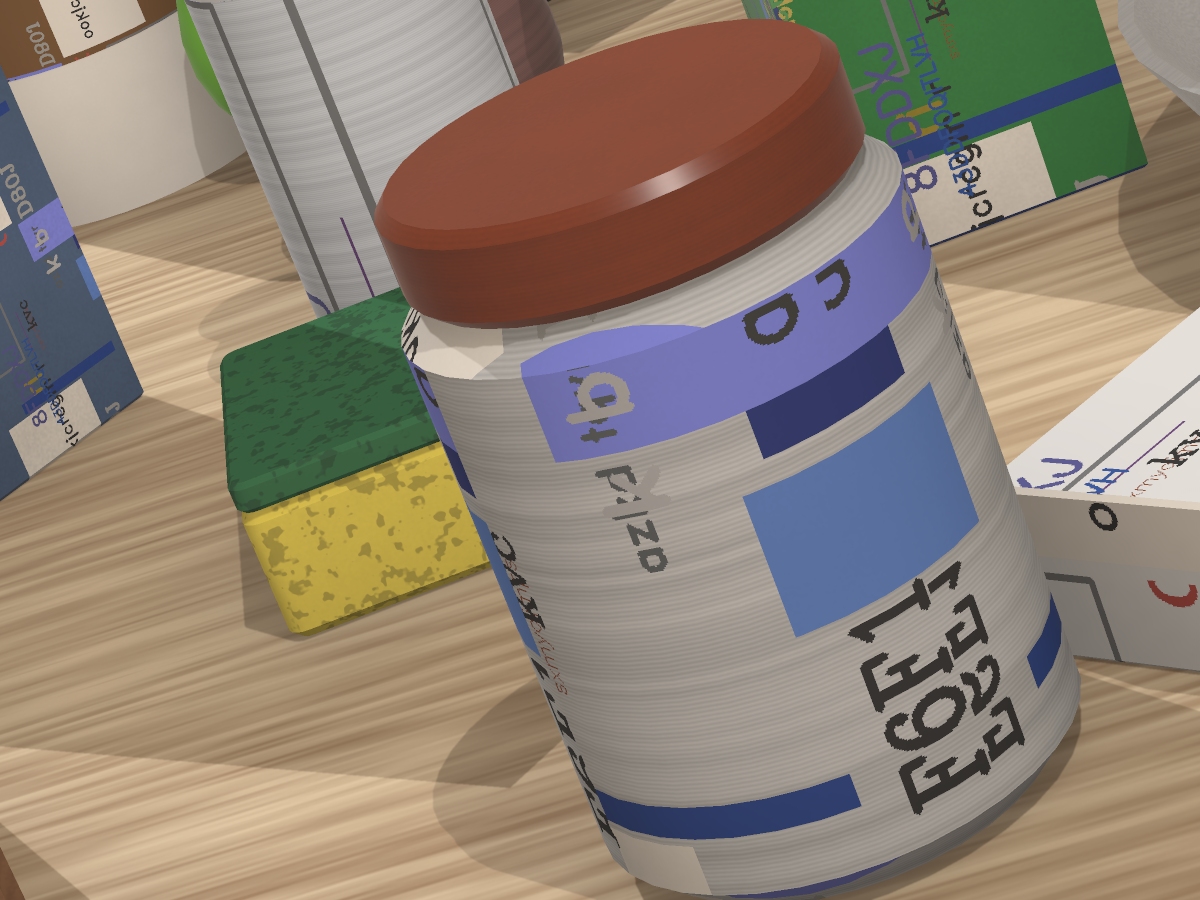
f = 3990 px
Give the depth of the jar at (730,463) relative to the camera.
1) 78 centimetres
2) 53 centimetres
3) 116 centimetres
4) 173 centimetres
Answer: 2
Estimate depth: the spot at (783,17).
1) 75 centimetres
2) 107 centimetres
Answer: 1
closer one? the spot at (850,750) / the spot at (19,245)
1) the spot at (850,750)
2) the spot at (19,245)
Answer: 1
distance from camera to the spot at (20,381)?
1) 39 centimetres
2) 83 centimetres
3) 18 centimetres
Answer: 2
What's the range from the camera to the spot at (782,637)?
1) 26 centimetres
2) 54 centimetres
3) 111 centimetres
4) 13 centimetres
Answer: 2
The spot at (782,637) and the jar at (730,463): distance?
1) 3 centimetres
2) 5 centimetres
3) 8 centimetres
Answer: 1
